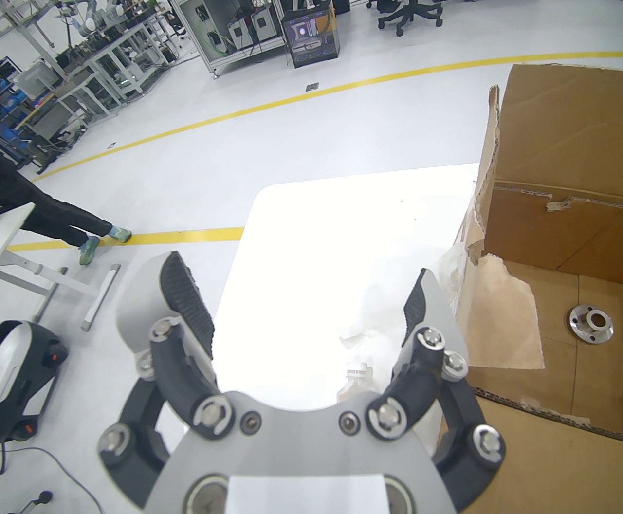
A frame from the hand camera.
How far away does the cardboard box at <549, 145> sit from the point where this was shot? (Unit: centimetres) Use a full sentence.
The camera sees the cardboard box at <549, 145> at a depth of 22.7 centimetres.
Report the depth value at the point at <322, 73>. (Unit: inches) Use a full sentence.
Relative to the camera, the point at <322, 73> sits at a depth of 84.4 inches.
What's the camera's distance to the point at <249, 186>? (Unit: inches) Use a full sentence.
In this image, the depth of the point at <249, 186> is roughly 63.7 inches.
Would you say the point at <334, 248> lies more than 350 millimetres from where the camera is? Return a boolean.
True
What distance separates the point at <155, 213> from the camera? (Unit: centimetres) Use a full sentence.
Along the camera's viewing axis, the point at <155, 213> is 178.9 centimetres out.
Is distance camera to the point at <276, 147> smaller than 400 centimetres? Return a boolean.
True
